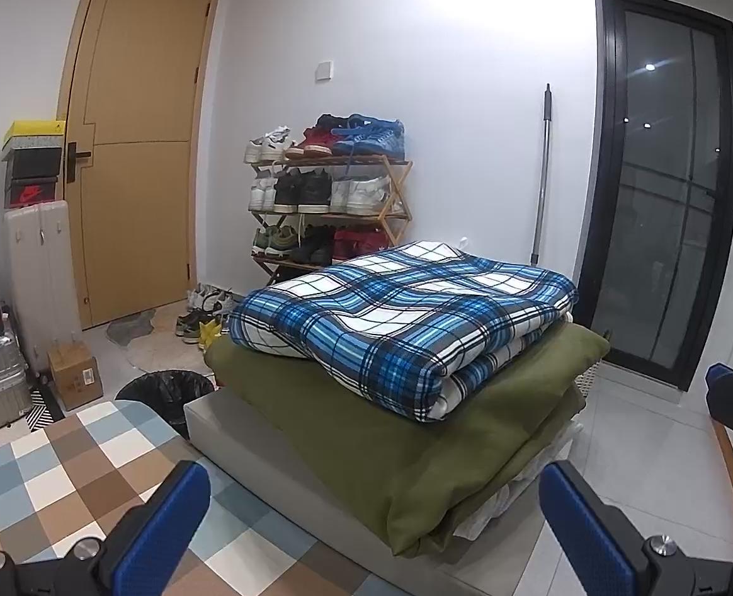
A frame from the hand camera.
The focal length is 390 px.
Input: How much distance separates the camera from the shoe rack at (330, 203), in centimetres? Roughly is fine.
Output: about 132cm
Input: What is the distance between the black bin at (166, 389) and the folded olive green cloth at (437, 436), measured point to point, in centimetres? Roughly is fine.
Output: about 78cm
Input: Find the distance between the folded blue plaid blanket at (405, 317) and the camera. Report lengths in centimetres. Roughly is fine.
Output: about 23cm
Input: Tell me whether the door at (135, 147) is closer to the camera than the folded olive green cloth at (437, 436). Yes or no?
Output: no
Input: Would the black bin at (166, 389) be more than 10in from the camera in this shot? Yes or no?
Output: yes
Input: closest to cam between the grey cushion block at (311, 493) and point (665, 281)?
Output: the grey cushion block at (311, 493)
